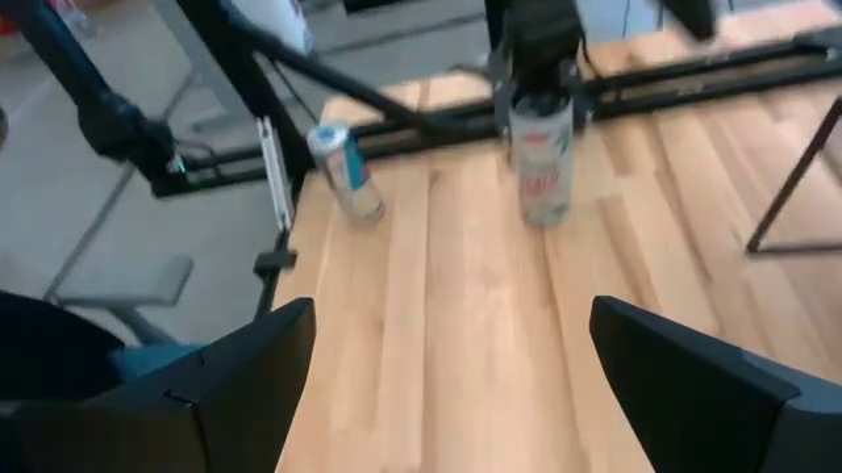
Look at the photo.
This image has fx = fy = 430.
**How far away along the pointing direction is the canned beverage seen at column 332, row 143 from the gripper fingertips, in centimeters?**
37.7 cm

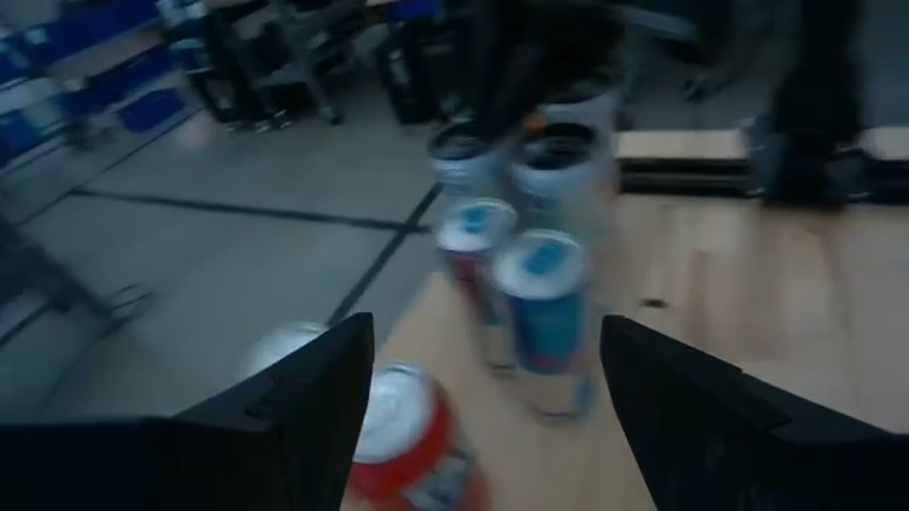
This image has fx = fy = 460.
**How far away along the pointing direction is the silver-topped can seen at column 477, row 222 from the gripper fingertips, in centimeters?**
18.1 cm

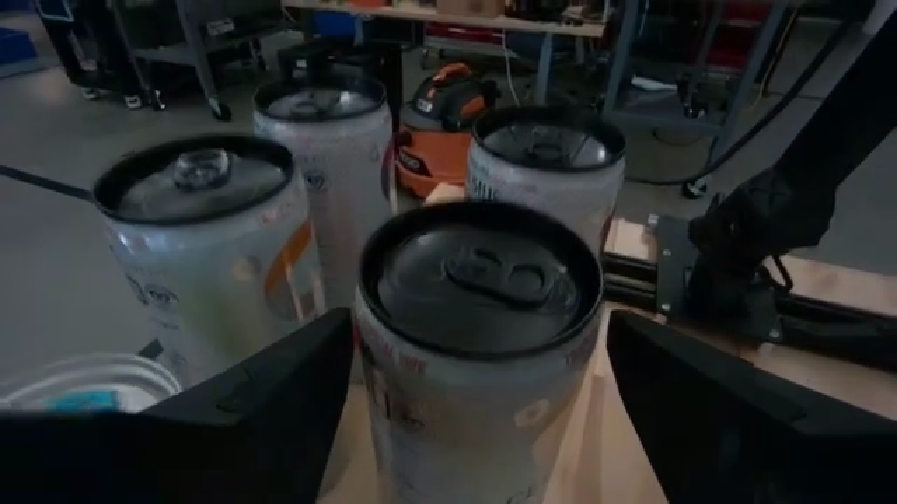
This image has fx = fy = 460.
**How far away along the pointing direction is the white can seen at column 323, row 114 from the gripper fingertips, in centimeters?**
8.9 cm

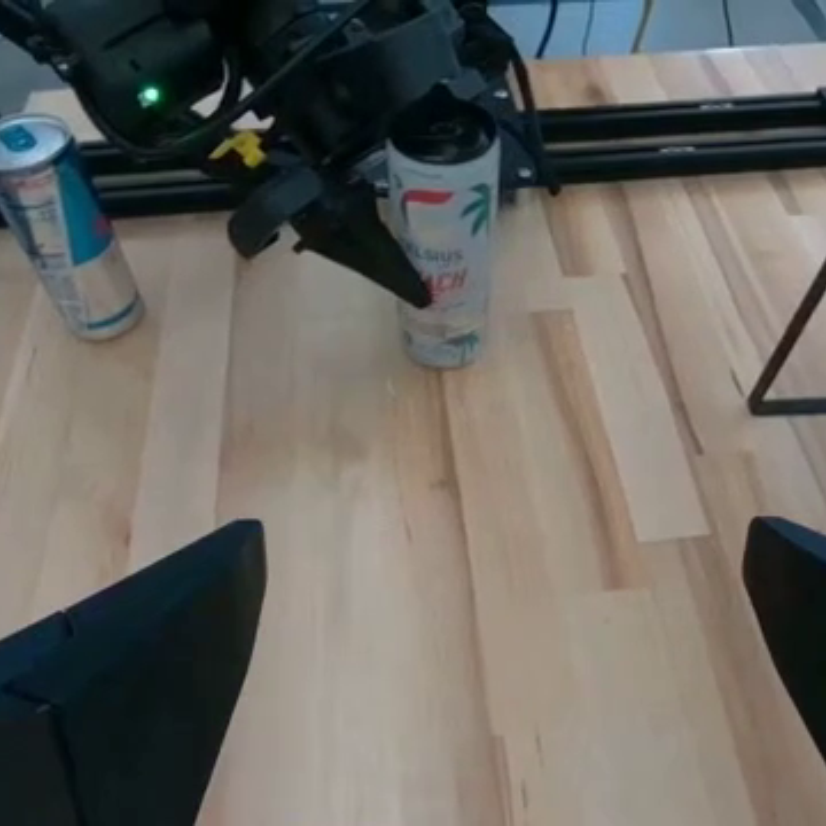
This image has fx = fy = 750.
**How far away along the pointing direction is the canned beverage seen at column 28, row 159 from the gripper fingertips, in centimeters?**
31.6 cm

